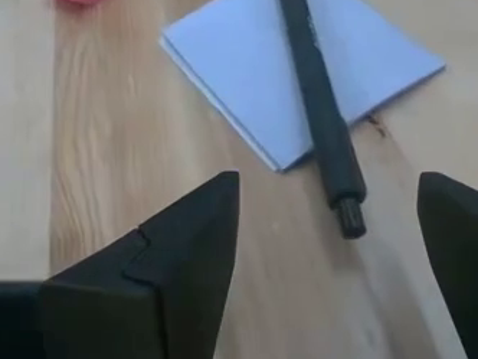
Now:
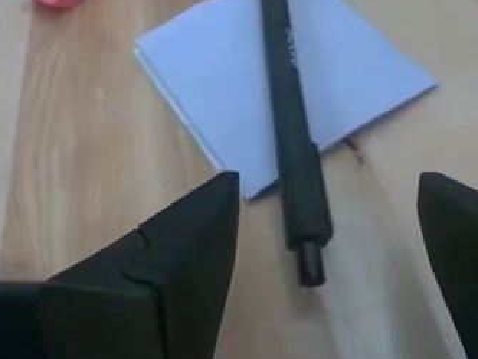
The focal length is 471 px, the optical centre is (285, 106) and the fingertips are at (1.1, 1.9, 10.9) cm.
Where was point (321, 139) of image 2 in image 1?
[346, 114]
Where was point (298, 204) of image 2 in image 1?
[333, 168]
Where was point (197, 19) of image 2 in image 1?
[218, 12]
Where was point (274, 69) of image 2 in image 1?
[298, 55]
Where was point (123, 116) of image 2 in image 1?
[154, 99]
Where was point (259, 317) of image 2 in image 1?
[300, 273]
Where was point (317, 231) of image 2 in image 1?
[354, 190]
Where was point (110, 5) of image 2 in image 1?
[130, 0]
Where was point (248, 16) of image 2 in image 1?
[267, 8]
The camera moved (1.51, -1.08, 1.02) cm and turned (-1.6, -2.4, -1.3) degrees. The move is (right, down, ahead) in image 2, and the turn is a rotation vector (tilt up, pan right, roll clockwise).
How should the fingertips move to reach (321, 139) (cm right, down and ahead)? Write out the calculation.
Same point in image 1: (346, 114)
Lens distortion: small
With the camera's turn undone = (346, 114) rotated by (1.6, 2.4, 1.3) degrees = (366, 102)
Shift in x = 366 - 321 = 45 px
Pixels from centre = 366 - 285 = 81 px
Depth = (focal length × move right - pixels from centre × move ahead) / shift = (471 × 1.51 - 81 × 1.02) / 45 = (711.21 - 82.62) / 45 = 628.59 / 45 = 14.0 cm
Right of the camera = (x - centre x) × depth / focal length = (321 - 285) × 14.0 / 471 = 1.1 cm
Down from the camera = (y - centre y) × depth / focal length = (139 - 106) × 14.0 / 471 = 1.0 cm
Offset = (right, down, depth) - fingertips = (1.1, 1.0, 14.0) - (1.1, 1.9, 10.9) = (0.0, -0.9, 3.1) cm
Between the fingers? no
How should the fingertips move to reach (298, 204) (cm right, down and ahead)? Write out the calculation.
Same point in image 1: (333, 168)
Lens distortion: small
With the camera's turn undone = (333, 168) rotated by (1.6, 2.4, 1.3) degrees = (352, 156)
Shift in x = 352 - 298 = 54 px
Pixels from centre = 352 - 285 = 67 px
Depth = (focal length × move right - pixels from centre × move ahead) / shift = (471 × 1.51 - 67 × 1.02) / 54 = (711.21 - 68.34) / 54 = 642.87 / 54 = 11.9 cm
Right of the camera = (x - centre x) × depth / focal length = (298 - 285) × 11.9 / 471 = 0.3 cm
Down from the camera = (y - centre y) × depth / focal length = (204 - 106) × 11.9 / 471 = 2.5 cm
Offset = (right, down, depth) - fingertips = (0.3, 2.5, 11.9) - (1.1, 1.9, 10.9) = (-0.8, 0.6, 1.0) cm
Between the fingers? maybe
